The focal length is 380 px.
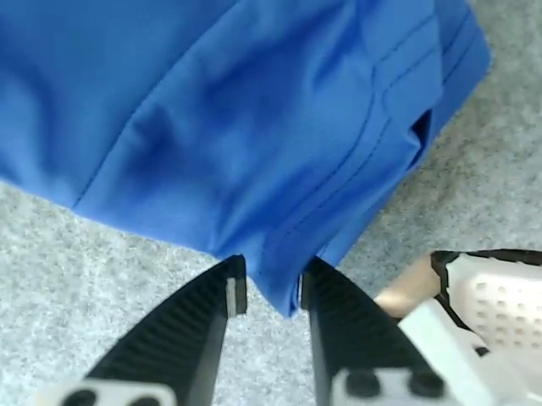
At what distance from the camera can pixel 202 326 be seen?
0.096 metres

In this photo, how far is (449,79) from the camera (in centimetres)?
13.0

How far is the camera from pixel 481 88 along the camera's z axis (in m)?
0.135

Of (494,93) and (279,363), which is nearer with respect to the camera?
(494,93)

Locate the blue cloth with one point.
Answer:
(255, 152)

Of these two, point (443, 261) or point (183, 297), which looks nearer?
point (183, 297)

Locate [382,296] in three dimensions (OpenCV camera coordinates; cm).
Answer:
(5.1, 4.1, 17.1)

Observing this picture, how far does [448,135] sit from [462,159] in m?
0.012

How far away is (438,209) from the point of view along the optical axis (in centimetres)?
15.4

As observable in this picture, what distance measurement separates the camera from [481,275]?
16.0 cm

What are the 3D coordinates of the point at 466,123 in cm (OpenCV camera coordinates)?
(7.2, -2.9, 14.0)

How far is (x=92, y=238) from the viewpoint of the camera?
0.141 meters

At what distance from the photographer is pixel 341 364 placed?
83 millimetres

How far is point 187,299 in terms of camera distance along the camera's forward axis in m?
0.106

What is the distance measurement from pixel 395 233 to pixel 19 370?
16.7cm

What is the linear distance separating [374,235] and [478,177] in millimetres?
45

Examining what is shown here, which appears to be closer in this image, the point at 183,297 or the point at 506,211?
the point at 183,297

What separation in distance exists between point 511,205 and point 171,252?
13.9cm
